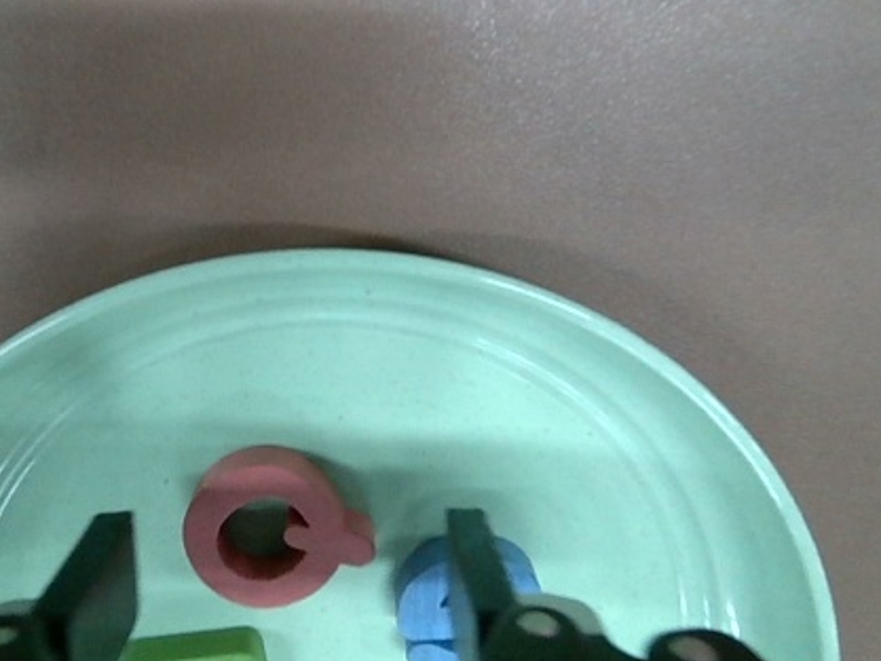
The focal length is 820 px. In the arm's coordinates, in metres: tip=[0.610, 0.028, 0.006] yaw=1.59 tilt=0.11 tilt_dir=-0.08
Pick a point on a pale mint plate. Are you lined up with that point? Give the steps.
Pale mint plate: at (448, 383)
Spot straight below the gripper: (289, 543)
Gap right in the picture ~ 0.033 m
Gap up in the picture ~ 0.032 m
Picture right, in the arm's axes = (cos(yaw), sin(yaw)) = (cos(1.59), sin(1.59)) = (-0.019, 1.000)
Picture up, in the arm's axes = (-sin(yaw), cos(yaw)) = (-1.000, -0.019)
Move = gap right * picture right + gap up * picture up = 0.033 * (-0.019, 1.000) + 0.032 * (-1.000, -0.019) = (-0.033, 0.032) m
New position = tip + move = (0.610, 0.028) + (-0.033, 0.032) = (0.577, 0.060) m
Length of the move = sqrt((-0.033)**2 + 0.032**2) = 0.046 m
Lined up (within 0.02 m)? 0.046 >= 0.02, so no
